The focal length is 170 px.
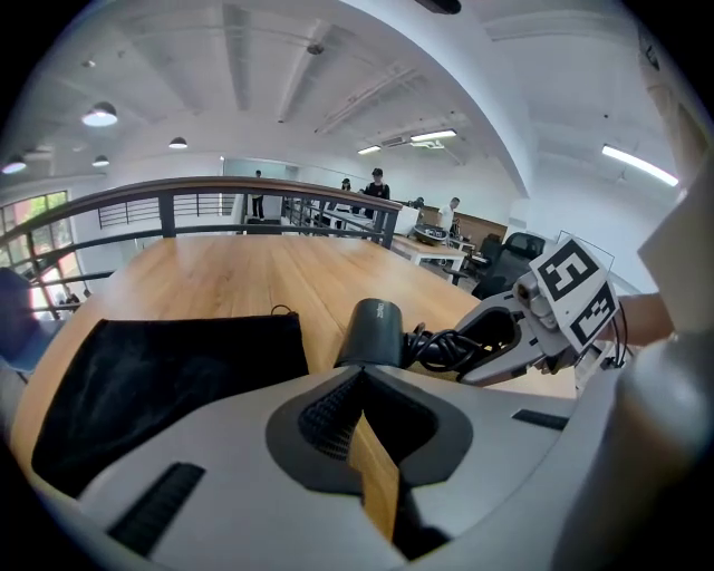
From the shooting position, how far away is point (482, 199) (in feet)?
10.729

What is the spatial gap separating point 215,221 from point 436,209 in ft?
22.396

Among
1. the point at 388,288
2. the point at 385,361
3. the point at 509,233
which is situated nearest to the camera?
the point at 385,361

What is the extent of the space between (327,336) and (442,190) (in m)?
5.271

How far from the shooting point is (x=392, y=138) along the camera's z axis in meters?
3.652

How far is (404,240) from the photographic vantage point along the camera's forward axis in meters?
1.304

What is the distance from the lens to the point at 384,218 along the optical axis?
3.889 ft

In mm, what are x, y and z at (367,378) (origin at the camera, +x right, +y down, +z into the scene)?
(6, 58, 95)

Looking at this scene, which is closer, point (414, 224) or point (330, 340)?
point (330, 340)

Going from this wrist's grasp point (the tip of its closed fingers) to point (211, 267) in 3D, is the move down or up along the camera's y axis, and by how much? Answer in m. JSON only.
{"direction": "up", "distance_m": 0.094}

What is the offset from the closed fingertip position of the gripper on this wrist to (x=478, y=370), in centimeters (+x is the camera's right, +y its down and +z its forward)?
(12.2, 4.1, 3.8)

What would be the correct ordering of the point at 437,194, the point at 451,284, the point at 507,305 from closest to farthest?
the point at 507,305 < the point at 451,284 < the point at 437,194

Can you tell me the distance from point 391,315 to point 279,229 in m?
0.794

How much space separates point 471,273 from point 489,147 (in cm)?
310.1

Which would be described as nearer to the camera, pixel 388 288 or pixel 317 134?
pixel 388 288

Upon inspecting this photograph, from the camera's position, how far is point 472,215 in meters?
3.575

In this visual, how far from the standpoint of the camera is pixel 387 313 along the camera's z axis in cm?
18.9

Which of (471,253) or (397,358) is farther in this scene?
(471,253)

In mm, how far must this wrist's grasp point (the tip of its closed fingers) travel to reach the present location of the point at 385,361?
29

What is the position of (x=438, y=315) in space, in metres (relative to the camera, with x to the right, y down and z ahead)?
(0.178, 0.069, 0.346)

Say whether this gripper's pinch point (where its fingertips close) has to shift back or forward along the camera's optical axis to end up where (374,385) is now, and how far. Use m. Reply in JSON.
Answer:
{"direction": "back", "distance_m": 0.021}

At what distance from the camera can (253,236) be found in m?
0.596

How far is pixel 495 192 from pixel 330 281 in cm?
465.1

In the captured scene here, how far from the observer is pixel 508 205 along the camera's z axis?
2790 mm

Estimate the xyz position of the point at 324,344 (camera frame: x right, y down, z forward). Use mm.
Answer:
(-46, 83, 221)

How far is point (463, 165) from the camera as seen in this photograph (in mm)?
3438

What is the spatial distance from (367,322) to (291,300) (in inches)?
6.99
